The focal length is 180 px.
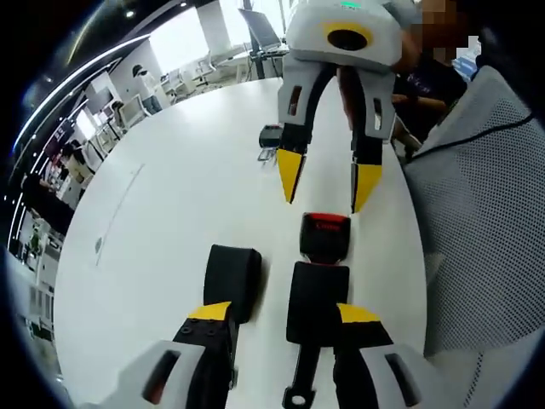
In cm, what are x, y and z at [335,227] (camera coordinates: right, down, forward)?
(5.2, 0.9, 16.2)

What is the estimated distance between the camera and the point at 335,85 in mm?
392

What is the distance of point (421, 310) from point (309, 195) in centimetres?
19.1

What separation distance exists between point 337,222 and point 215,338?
138 mm

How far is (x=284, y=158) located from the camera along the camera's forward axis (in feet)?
0.48

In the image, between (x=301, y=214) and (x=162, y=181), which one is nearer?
(x=301, y=214)

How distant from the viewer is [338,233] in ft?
0.53

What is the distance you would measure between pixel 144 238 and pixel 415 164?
427 mm

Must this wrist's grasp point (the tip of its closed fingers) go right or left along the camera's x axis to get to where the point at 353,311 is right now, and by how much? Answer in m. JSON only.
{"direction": "right", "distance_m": 0.037}

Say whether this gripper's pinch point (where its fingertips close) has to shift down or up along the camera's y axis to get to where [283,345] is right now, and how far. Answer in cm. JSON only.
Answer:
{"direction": "down", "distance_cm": 6.1}

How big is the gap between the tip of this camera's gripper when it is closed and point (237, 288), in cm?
5.1

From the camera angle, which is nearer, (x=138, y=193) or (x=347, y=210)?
(x=347, y=210)

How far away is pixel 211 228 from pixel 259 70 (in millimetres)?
861

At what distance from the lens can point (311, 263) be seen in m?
0.15

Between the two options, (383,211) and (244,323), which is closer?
(244,323)

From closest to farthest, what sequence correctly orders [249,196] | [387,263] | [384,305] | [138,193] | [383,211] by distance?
[384,305], [387,263], [383,211], [249,196], [138,193]

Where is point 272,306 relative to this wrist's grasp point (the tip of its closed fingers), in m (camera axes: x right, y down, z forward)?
(-0.012, 0.027, 0.043)

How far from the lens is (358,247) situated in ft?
0.58

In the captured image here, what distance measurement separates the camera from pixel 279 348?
137 millimetres

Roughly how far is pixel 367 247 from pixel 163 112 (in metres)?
0.81

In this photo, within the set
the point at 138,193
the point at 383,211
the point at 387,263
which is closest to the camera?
the point at 387,263

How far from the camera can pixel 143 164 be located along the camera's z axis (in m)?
0.33

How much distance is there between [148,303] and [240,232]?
162 mm

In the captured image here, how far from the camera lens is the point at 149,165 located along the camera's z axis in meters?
0.32

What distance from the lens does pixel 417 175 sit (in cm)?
19.8

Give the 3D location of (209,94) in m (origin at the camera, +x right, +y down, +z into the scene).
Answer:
(-0.251, -0.438, 0.496)

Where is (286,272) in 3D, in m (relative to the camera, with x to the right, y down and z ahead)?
(0.006, 0.055, 0.175)
